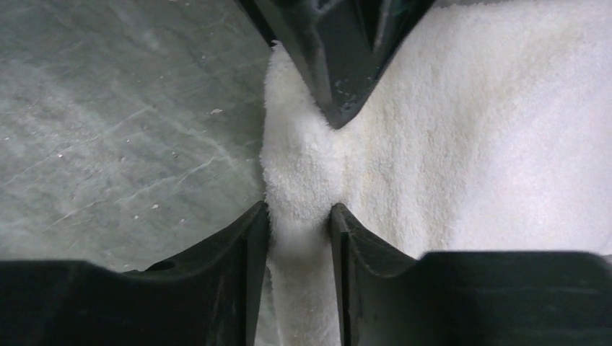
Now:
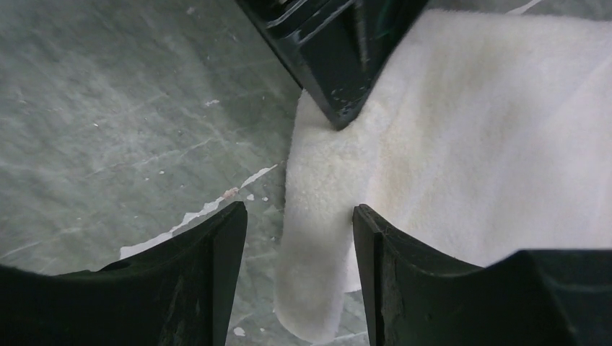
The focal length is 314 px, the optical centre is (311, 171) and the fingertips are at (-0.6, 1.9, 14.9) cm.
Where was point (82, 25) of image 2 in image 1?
[27, 23]
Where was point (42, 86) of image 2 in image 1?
out of view
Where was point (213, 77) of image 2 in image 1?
[212, 81]
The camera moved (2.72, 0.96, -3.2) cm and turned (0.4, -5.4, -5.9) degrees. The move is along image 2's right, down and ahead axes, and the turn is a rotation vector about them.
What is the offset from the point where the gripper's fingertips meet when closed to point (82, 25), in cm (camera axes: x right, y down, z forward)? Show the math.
Same point in image 1: (27, 23)
Lens distortion: small
Corrected for the turn = (27, 23) rotated by (-0.4, 5.4, 5.9) degrees = (92, 11)
Disparity in y = 11 − 25 = -14 px
Pixels from centre = 11 − 171 = -160 px
Depth = (focal length × move down − pixels from centre × move ahead) / disparity = (314 × 0.96 − (-160) × (-3.2)) / (-14) = (301.44 − 512) / (-14) = -210.56 / (-14) = 15.0 cm
Right of the camera ≈ -11.1 cm
Down from the camera ≈ -7.1 cm
Offset = (right, down, depth) − fingertips = (-11.1, -7.1, 15.0) − (-0.6, 1.9, 14.9) = (-10.5, -9.0, 0.1) cm
Would the fingertips close on that exact spot? no
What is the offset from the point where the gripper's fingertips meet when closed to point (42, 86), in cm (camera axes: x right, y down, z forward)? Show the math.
Same point in image 1: out of view, so can't triangulate
Depth ≈ 16.0 cm
Right of the camera ≈ -13.9 cm
Down from the camera ≈ -4.4 cm
Offset = (right, down, depth) − fingertips = (-13.9, -4.4, 16.0) − (-0.6, 1.9, 14.9) = (-13.3, -6.3, 1.1) cm
Would the fingertips close on that exact spot? no
